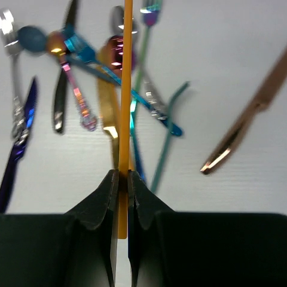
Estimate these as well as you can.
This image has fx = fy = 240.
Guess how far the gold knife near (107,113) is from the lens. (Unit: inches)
11.7 in
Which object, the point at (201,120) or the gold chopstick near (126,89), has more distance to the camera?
the point at (201,120)
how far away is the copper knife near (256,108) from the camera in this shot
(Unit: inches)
10.9 in
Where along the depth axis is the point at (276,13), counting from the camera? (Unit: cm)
29.5 cm
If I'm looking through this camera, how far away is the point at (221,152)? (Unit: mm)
273 mm
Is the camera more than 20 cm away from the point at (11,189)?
yes
